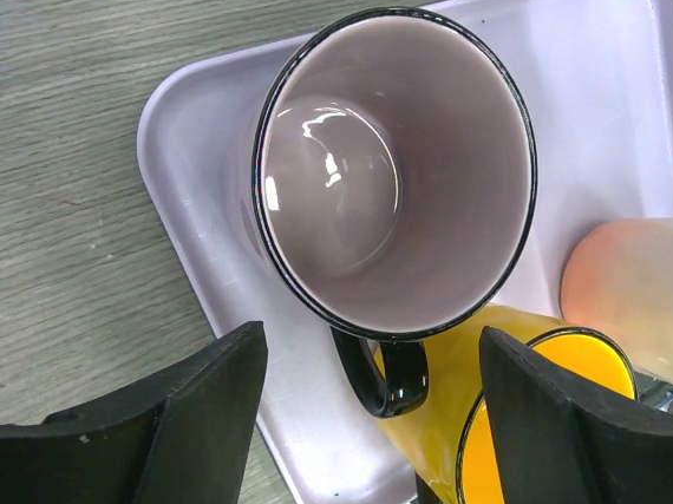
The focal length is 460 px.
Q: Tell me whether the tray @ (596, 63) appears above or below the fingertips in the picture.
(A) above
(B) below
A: (A) above
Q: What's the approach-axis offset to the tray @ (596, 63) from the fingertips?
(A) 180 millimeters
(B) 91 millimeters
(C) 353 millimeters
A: (A) 180 millimeters
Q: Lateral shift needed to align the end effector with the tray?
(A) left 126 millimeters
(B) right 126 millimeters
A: (B) right 126 millimeters
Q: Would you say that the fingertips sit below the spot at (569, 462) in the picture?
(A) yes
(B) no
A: (B) no
